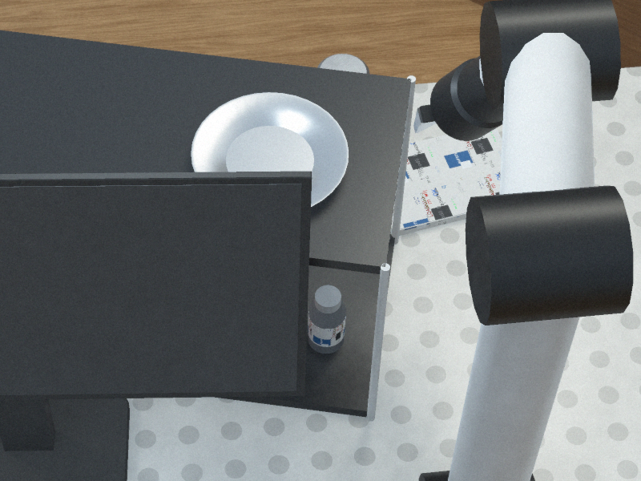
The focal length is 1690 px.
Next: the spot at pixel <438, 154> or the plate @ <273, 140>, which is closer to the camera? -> It's the plate @ <273, 140>.
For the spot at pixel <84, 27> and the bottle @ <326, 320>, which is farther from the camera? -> I think the spot at pixel <84, 27>.
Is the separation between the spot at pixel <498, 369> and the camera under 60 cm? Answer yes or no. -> no
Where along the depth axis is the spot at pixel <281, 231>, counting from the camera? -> I'd say 155 cm.
